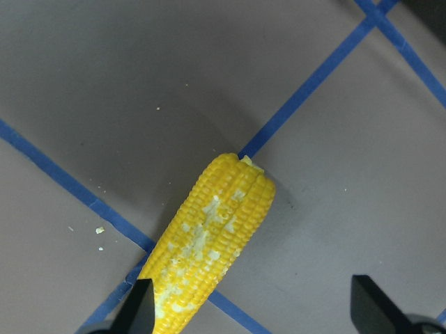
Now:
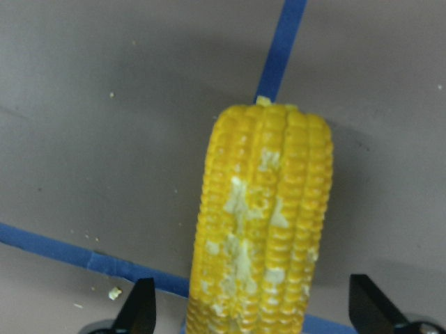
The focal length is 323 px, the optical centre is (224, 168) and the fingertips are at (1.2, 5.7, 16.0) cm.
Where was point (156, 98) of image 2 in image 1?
[184, 123]
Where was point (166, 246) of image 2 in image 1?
[147, 213]
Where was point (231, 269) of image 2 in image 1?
[192, 243]
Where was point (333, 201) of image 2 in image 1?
[260, 229]
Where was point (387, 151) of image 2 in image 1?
[302, 212]
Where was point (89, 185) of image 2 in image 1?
[116, 156]
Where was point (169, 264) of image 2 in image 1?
[143, 225]
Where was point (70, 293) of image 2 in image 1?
[69, 219]
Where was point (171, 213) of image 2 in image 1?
[160, 194]
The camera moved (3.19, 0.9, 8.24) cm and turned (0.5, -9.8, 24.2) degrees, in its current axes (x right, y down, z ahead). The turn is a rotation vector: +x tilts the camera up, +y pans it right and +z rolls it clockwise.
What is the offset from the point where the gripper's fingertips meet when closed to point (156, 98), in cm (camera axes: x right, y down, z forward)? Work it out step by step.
In image 1: (184, 123)
Lens distortion: small
Corrected for the turn = (184, 123) rotated by (-0.5, 9.8, -24.2) degrees = (224, 135)
Parallax in x = 224 - 156 = 68 px
Pixels from centre = 224 - 224 = 0 px
Depth = (focal length * move right - pixels from centre * move ahead) / parallax = (323 * 3.19 - 0 * 8.24) / 68 = (1030.37 - 0) / 68 = 1030.37 / 68 = 15.2 cm
Right of the camera = (x - centre x) * depth / focal length = (156 - 224) * 15.2 / 323 = -3.2 cm
Down from the camera = (y - centre y) * depth / focal length = (98 - 168) * 15.2 / 323 = -3.3 cm
From the fingertips = (right, down, depth) - fingertips = (-3.2, -3.3, 15.2) - (1.2, 5.7, 16.0) = (-4.4, -9.0, -0.8) cm
Between the fingers? no
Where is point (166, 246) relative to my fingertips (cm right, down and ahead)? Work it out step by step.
In image 1: (147, 213)
Lens distortion: small
Corrected for the turn = (147, 213) rotated by (-0.5, 9.8, -24.2) degrees = (227, 231)
Parallax in x = 227 - 166 = 61 px
Pixels from centre = 227 - 224 = 3 px
Depth = (focal length * move right - pixels from centre * move ahead) / parallax = (323 * 3.19 - 3 * 8.24) / 61 = (1030.37 - 24.72) / 61 = 1005.65 / 61 = 16.5 cm
Right of the camera = (x - centre x) * depth / focal length = (166 - 224) * 16.5 / 323 = -3.0 cm
Down from the camera = (y - centre y) * depth / focal length = (246 - 168) * 16.5 / 323 = 4.0 cm
From the fingertips = (right, down, depth) - fingertips = (-3.0, 4.0, 16.5) - (1.2, 5.7, 16.0) = (-4.2, -1.7, 0.5) cm
Between the fingers? maybe
